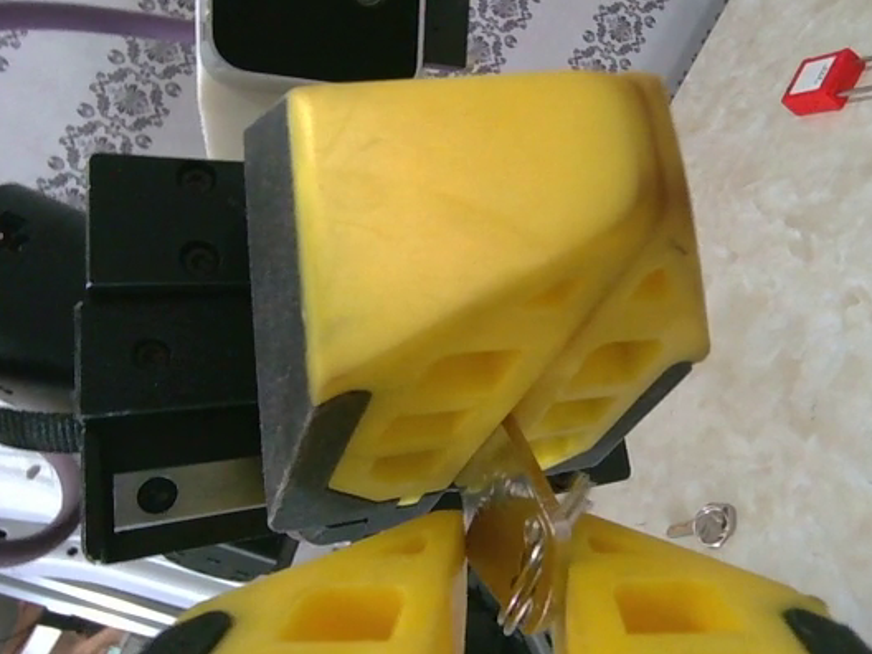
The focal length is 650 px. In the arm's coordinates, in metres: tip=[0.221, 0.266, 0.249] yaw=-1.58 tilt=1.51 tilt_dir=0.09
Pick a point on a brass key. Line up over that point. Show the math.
Brass key: at (539, 514)
Where the gripper would land: (510, 543)
Offset right in the picture ≈ 0.015 m
Offset up in the picture ≈ -0.008 m (as if seen from straight overhead; perspective puts the point's pixel above the landing spot)
Picture right, in the arm's axes = (cos(yaw), sin(yaw)) = (cos(-1.58), sin(-1.58)) = (-0.009, -1.000)
Picture up, in the arm's axes = (-sin(yaw), cos(yaw)) = (1.000, -0.009)
Move = offset right × picture right + offset up × picture up = 0.015 × (-0.009, -1.000) + (-0.008) × (1.000, -0.009) = (-0.008, -0.015) m
New position = tip + move = (0.221, 0.266) + (-0.008, -0.015) = (0.213, 0.251) m
Length of the move = √((-0.008)² + (-0.015)²) = 0.017 m
Lined up already (within 0.02 m)? 0.017 < 0.02, so yes
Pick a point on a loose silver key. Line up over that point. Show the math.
Loose silver key: at (704, 522)
Where the gripper would land: (510, 543)
Offset right in the picture ≈ -0.127 m (as if seen from straight overhead; perspective puts the point's pixel right of the landing spot)
Offset up in the picture ≈ 0.191 m
Picture right, in the arm's axes = (cos(yaw), sin(yaw)) = (cos(-1.58), sin(-1.58)) = (-0.009, -1.000)
Picture up, in the arm's axes = (-sin(yaw), cos(yaw)) = (1.000, -0.009)
Move = offset right × picture right + offset up × picture up = -0.127 × (-0.009, -1.000) + 0.191 × (1.000, -0.009) = (0.192, 0.125) m
New position = tip + move = (0.221, 0.266) + (0.192, 0.125) = (0.413, 0.391) m
Length of the move = √(0.192² + 0.125²) = 0.229 m
Lined up already (within 0.02 m)? 0.229 ≥ 0.02, so no
